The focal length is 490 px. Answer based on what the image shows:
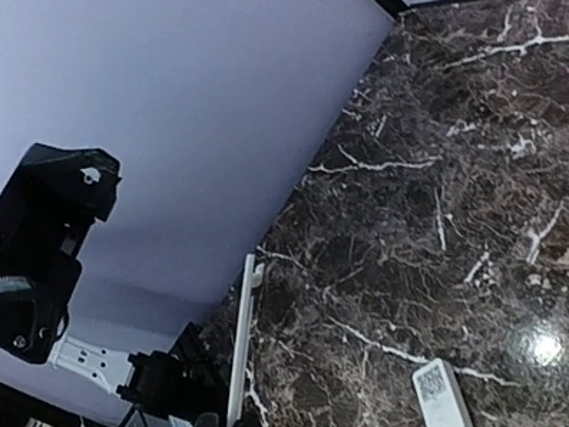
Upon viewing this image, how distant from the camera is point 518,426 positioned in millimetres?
359

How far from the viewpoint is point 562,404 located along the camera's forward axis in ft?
1.112

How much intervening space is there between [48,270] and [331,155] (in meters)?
0.589

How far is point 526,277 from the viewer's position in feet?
1.400

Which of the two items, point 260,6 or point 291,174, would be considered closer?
point 260,6

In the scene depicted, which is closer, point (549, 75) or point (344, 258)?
point (549, 75)

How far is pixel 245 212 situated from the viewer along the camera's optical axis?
34.37 inches

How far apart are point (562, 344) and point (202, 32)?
0.686m

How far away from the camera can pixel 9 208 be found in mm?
262

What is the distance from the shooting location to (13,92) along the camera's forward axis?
0.658 m

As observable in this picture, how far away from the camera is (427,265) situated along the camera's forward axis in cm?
53.3

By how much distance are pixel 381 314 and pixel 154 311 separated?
455mm

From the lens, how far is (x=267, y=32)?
0.818 m

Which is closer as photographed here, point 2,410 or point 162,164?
point 162,164

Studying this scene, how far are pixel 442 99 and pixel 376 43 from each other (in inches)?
12.64

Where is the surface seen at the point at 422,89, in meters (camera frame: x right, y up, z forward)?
(0.208, 0.181, 0.699)

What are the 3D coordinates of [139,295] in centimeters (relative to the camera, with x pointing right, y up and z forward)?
(-25.1, -14.6, 82.5)

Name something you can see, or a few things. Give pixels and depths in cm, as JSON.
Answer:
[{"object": "remote control", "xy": [443, 403], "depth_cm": 40.6}]
